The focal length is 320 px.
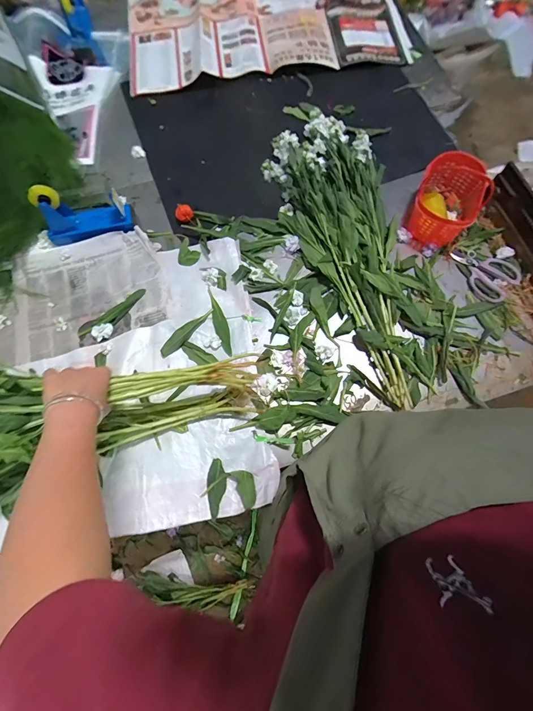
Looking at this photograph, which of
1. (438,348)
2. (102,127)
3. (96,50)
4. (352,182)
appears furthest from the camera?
(96,50)

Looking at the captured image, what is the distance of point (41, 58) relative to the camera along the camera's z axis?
35.49 inches

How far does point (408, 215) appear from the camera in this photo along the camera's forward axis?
0.734 metres

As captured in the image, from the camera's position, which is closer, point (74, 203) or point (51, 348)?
point (51, 348)

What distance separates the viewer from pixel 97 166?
2.784ft

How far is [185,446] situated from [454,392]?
0.557 meters

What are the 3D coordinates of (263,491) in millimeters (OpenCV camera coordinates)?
(-6, 250, 585)

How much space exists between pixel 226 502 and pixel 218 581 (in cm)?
89.2

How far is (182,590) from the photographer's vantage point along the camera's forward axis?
3.927 ft

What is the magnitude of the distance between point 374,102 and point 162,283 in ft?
2.604

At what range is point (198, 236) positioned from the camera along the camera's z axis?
0.773 m

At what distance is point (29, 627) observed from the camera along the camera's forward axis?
0.198m

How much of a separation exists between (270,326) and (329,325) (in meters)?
0.135

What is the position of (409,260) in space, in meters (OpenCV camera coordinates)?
(0.339, -0.225, 0.756)

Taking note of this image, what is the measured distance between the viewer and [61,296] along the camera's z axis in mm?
749

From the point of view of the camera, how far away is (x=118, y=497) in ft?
1.971

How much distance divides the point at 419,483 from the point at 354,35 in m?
1.320

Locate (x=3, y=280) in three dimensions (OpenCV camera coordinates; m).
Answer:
(-0.616, -0.175, 0.745)

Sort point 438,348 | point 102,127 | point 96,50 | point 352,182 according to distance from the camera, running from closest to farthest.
point 438,348 → point 352,182 → point 102,127 → point 96,50

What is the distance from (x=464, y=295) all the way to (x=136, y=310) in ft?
2.421

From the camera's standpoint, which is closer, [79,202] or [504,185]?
[504,185]

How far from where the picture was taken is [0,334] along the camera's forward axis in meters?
0.711
